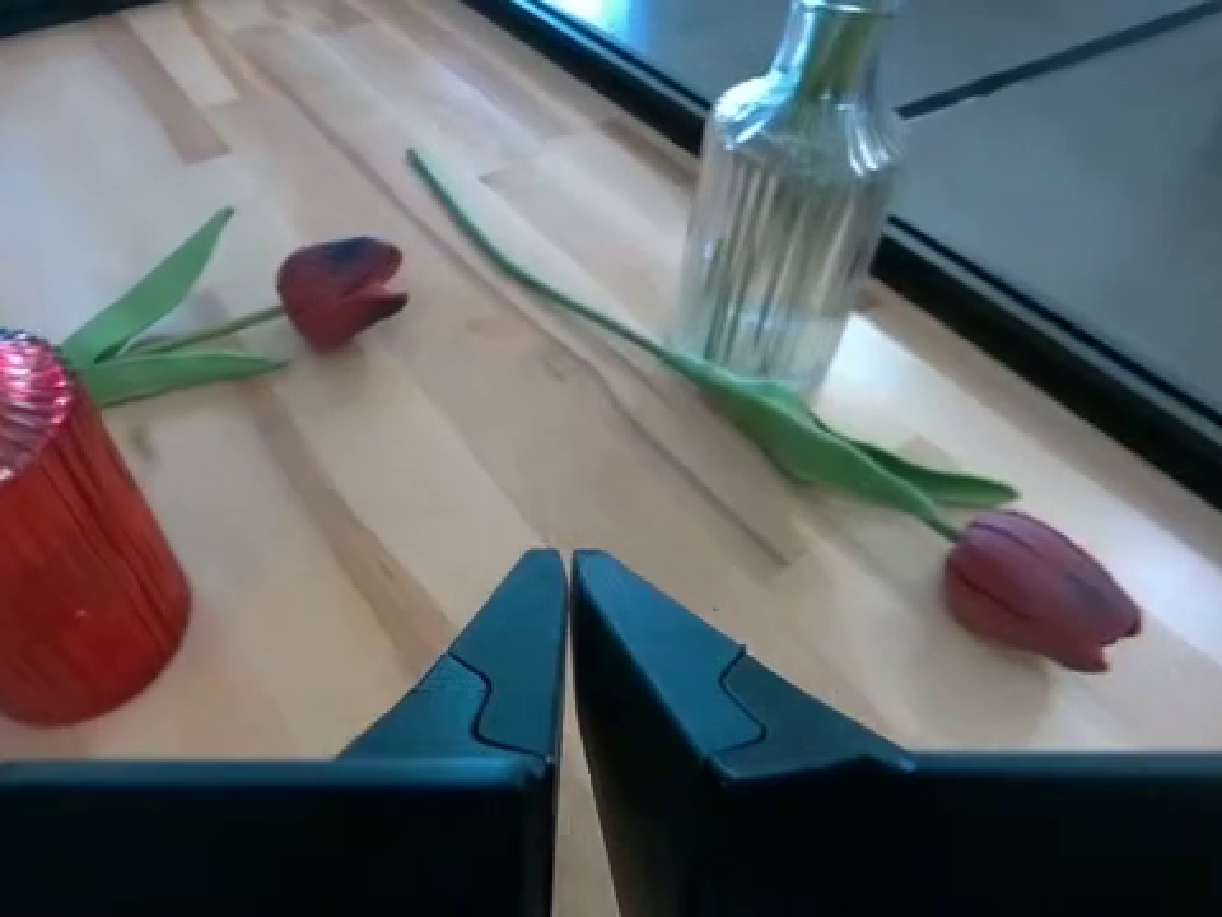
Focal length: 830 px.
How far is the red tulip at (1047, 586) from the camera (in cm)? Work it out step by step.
True size: about 3.0 cm
Edges: (1009, 644), (1074, 546)
Size in the image = sqrt((1074 - 1009)^2 + (644 - 546)^2) = 118 px
Distance = focal length * true size / size in the image = 830 * 3.0 / 118 = 21.1 cm
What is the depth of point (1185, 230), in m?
1.780
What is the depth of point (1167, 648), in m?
0.225
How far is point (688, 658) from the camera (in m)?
0.073
